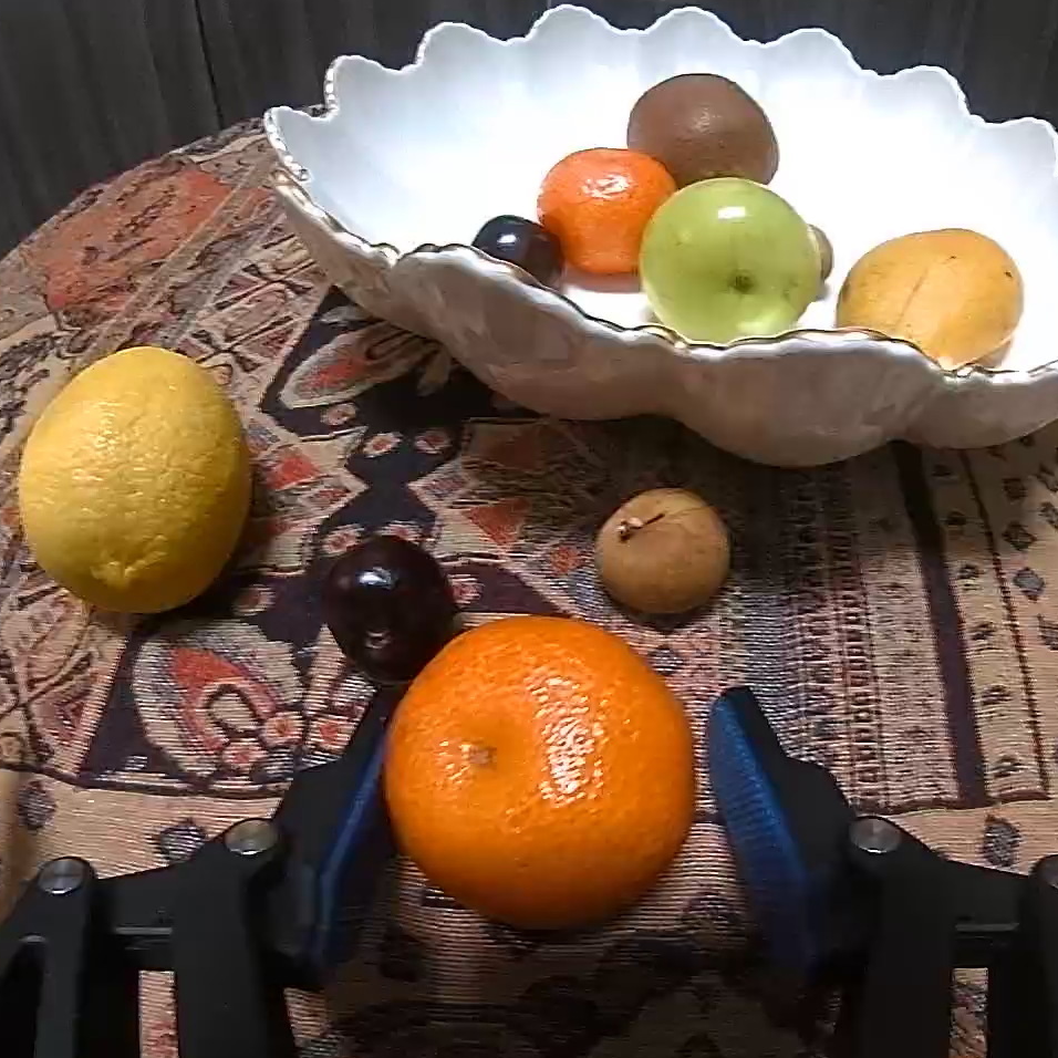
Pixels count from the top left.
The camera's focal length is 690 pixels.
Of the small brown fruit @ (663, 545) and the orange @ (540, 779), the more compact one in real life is the small brown fruit.
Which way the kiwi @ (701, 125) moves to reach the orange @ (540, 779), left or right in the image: left.
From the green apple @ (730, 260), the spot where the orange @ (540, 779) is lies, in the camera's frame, 4.4 cm left, 9.8 cm down and 7.1 cm back.
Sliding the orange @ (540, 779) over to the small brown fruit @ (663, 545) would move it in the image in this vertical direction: up.
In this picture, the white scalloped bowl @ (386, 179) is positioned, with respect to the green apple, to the left.
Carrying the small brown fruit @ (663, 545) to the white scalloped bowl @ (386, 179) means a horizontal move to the left in the frame.
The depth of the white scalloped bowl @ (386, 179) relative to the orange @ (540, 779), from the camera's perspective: farther.
